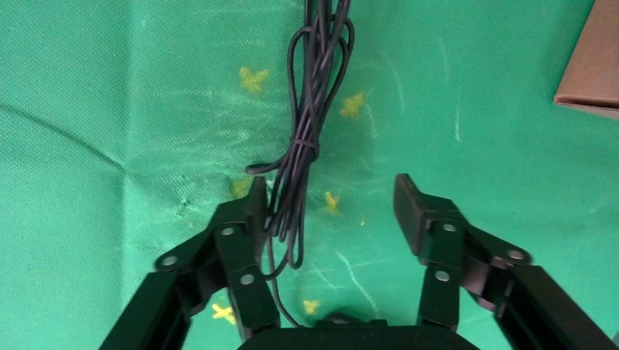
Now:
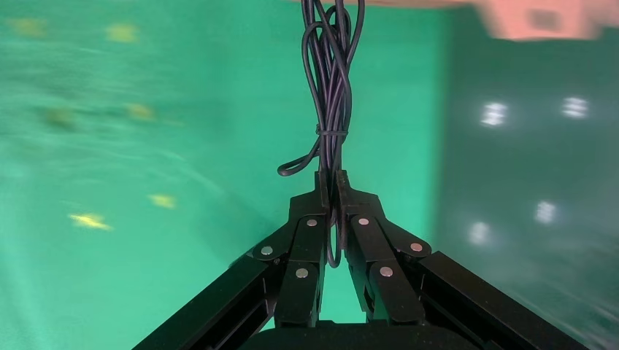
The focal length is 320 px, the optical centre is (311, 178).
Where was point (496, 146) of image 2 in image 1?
out of view
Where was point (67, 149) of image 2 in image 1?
hidden
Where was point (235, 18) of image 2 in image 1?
[479, 104]
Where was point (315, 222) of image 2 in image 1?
on the gripper
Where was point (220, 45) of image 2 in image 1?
[448, 134]
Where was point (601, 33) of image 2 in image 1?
out of view
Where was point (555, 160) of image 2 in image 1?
out of view
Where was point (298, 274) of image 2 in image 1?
on the gripper
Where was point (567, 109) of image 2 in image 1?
out of view
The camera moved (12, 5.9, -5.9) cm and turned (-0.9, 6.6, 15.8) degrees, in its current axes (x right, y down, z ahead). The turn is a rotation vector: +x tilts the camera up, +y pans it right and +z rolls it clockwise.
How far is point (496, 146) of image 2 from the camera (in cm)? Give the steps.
In image 1: out of view, so can't triangulate
Depth by eye ≈ 41.8 cm
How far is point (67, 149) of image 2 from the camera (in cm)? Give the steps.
In image 1: hidden, so can't triangulate
Depth by eye ≈ 22.5 cm
